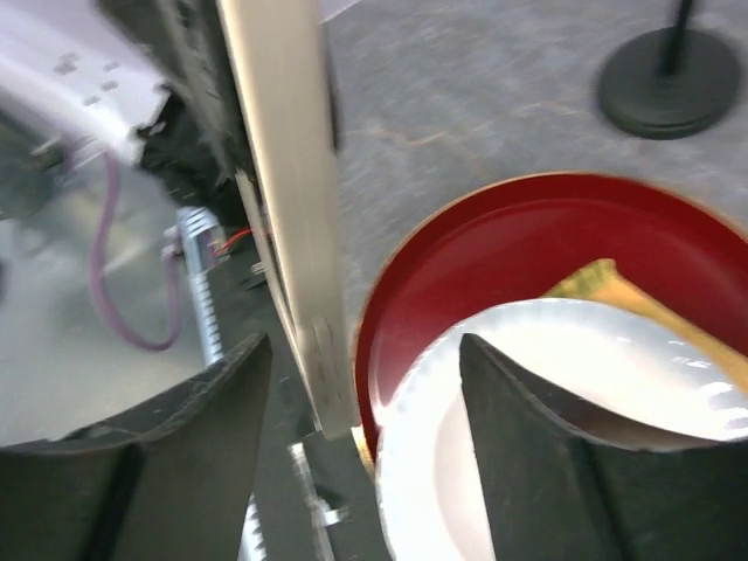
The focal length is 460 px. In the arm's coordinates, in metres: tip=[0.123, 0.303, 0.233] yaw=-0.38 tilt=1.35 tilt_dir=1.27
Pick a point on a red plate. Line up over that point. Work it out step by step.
Red plate: pixel (503, 244)
Where the gripper would land: (459, 429)
Gap right in the image ~ 0.044 m
Gap up in the image ~ 0.150 m
Image right, in the arm's axes = (cos(yaw), sin(yaw)) = (cos(-0.38), sin(-0.38)) = (0.929, -0.371)
Image up, in the arm's axes = (-sin(yaw), cos(yaw)) = (0.371, 0.929)
Move = gap right * image right + gap up * image up = 0.044 * (0.929, -0.371) + 0.150 * (0.371, 0.929) = (0.097, 0.123) m
Target = tip + move = (0.123, 0.303) + (0.097, 0.123) = (0.220, 0.426) m
Distance to move = sqrt(0.097**2 + 0.123**2) = 0.157 m
Lined up already (within 0.02 m)? 0.157 >= 0.02, so no
